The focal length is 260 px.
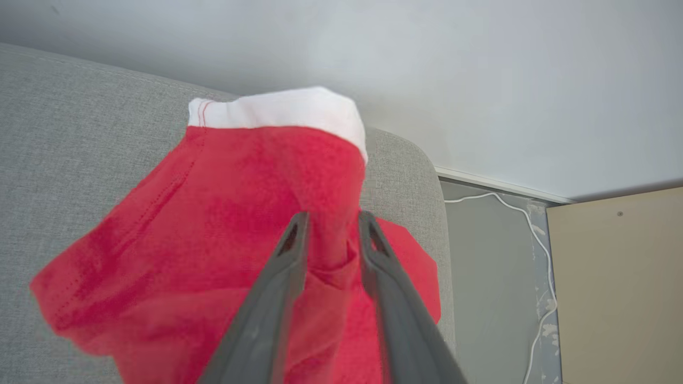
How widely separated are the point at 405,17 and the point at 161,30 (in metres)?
0.264

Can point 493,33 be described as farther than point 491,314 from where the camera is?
No

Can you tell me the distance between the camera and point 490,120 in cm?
43.3

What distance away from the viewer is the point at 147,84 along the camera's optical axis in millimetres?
228

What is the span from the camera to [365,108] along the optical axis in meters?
0.415

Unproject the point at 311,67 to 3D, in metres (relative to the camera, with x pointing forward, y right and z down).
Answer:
(0.333, -0.036, -0.157)

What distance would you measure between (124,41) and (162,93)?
5.87 inches

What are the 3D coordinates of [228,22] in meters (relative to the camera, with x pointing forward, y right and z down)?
(0.272, -0.118, -0.177)

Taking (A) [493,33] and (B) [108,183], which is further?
(A) [493,33]

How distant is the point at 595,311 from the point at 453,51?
79.7 centimetres

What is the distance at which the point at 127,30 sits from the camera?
0.284m

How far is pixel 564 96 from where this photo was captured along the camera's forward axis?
370 millimetres

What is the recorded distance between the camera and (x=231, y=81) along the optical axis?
369 mm

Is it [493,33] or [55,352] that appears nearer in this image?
[55,352]

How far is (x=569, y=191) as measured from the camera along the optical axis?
712mm

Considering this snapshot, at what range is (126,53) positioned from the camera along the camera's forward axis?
318mm

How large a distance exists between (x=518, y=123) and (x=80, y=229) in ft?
1.880
